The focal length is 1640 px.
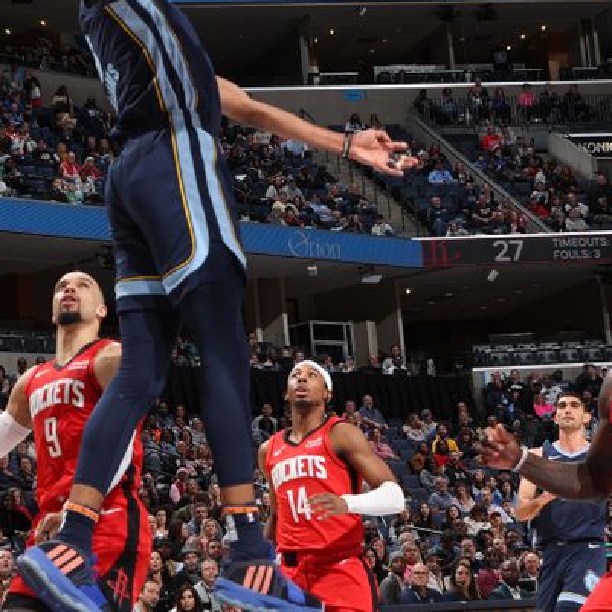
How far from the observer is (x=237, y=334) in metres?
4.96

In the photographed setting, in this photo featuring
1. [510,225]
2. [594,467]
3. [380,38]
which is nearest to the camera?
[594,467]

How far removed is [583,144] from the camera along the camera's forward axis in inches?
1568

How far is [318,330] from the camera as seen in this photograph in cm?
3894

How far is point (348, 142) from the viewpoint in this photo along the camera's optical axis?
536 cm

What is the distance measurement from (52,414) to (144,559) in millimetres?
661

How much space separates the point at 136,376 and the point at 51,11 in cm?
3526

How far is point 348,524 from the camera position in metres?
8.58

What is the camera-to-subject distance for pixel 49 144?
33.0 meters

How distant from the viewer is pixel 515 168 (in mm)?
38653

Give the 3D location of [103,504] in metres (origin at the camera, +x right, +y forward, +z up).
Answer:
(-0.70, 5.68, -0.68)

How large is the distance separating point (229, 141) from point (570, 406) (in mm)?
25818

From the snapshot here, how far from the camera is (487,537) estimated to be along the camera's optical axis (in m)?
21.8

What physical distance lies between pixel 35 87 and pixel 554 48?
16.0 meters

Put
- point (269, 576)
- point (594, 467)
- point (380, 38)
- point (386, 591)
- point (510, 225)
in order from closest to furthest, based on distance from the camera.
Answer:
1. point (269, 576)
2. point (594, 467)
3. point (386, 591)
4. point (510, 225)
5. point (380, 38)

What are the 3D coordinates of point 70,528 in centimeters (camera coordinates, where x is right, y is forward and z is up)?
(-74, 520, -70)

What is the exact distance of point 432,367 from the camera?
1371 inches

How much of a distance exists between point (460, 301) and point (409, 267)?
6715 mm

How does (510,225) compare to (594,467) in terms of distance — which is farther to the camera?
(510,225)

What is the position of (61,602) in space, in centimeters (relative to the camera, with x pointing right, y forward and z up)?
(-75, 509, -91)

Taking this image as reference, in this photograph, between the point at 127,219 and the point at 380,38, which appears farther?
the point at 380,38

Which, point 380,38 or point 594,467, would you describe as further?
point 380,38

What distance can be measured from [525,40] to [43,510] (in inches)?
1583
